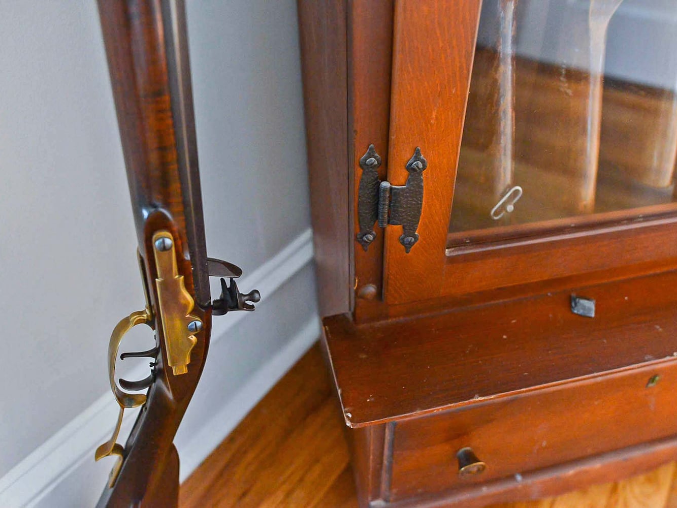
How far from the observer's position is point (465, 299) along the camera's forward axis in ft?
2.29

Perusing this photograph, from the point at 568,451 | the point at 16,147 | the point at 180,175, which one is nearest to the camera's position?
the point at 180,175

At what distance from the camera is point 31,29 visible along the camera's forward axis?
0.52 meters

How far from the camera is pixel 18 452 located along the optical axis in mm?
672

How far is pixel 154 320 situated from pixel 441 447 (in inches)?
15.4

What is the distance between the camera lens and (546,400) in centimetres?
70

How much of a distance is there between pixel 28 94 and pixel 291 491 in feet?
2.08

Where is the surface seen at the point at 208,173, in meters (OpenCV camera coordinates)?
(-0.16, -0.10, 0.76)

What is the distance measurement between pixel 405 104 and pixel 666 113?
322mm

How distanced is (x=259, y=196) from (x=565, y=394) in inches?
18.9

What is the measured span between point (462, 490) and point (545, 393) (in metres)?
0.18

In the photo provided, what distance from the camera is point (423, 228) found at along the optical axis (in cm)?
57

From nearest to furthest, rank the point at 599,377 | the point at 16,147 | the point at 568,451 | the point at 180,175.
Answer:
the point at 180,175 < the point at 16,147 < the point at 599,377 < the point at 568,451

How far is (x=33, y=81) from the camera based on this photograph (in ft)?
1.77

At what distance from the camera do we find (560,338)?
2.20 ft

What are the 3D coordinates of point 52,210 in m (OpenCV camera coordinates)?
(-0.28, -0.04, 0.60)

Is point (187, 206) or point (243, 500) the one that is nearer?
point (187, 206)

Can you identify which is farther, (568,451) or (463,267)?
(568,451)

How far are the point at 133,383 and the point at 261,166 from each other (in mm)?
389

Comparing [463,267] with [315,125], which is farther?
[315,125]

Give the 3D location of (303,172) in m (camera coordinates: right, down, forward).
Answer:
(-0.05, -0.12, 0.92)

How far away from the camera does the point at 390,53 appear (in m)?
0.47

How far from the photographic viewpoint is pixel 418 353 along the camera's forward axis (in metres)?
0.65
